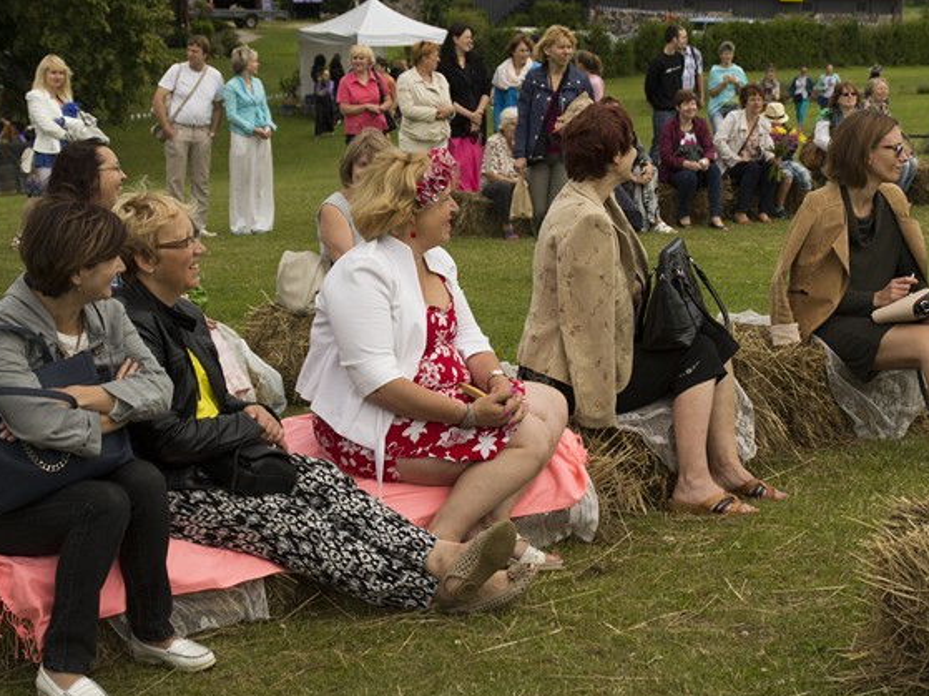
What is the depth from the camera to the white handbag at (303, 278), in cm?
768.0
